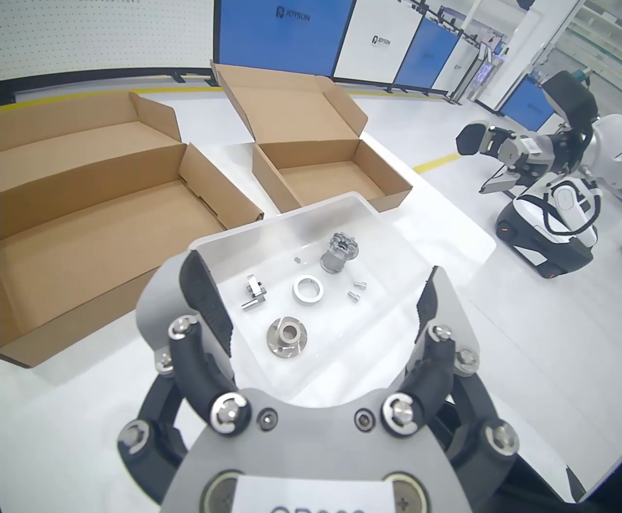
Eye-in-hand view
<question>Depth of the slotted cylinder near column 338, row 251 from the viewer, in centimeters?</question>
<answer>38.9 cm</answer>
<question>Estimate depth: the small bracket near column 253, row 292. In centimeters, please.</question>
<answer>34.0 cm</answer>
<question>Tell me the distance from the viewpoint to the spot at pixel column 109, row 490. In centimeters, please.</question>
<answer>20.0 cm</answer>
